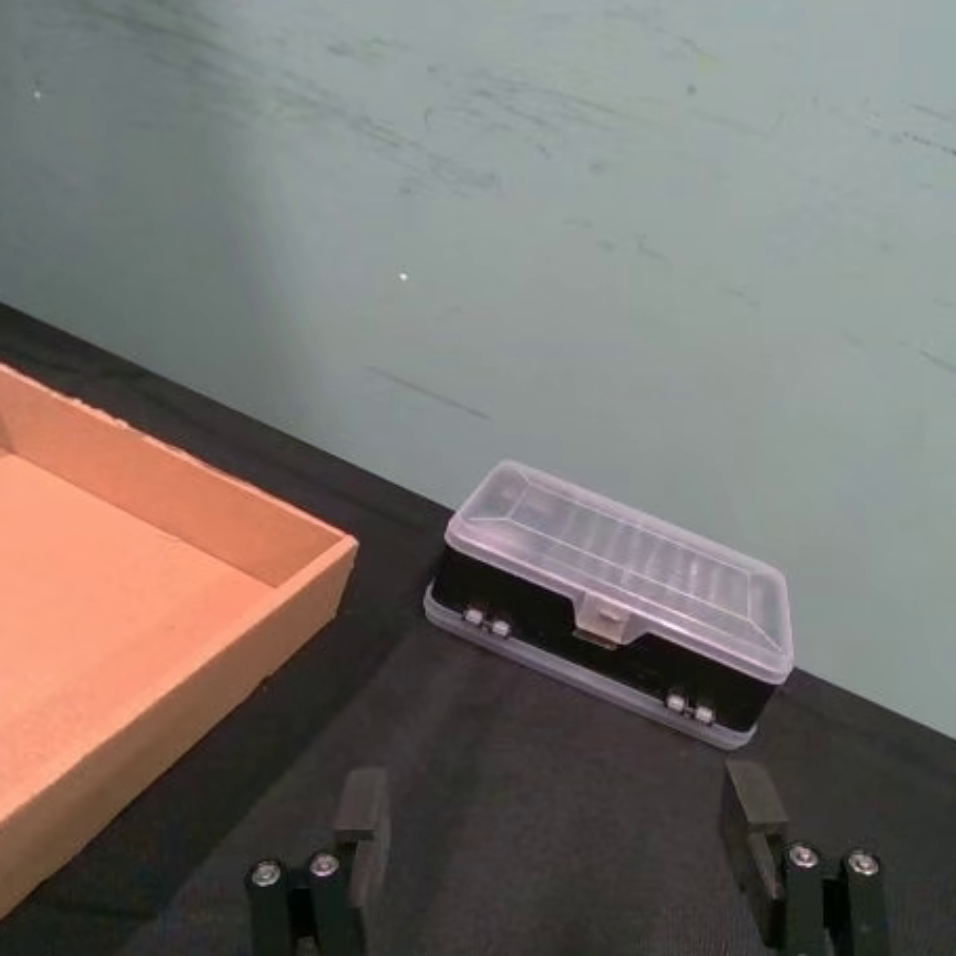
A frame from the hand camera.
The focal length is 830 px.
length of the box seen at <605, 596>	16 centimetres
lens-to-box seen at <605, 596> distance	36 centimetres
